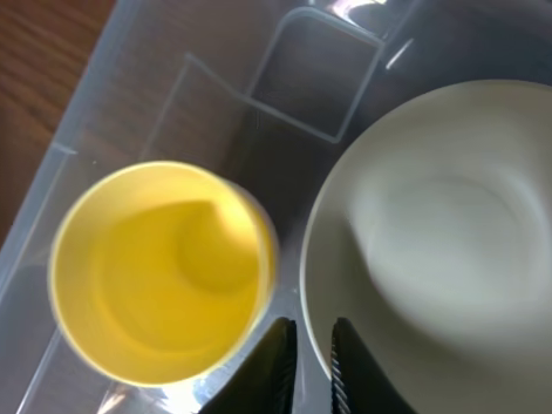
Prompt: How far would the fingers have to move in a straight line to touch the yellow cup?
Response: 115 millimetres

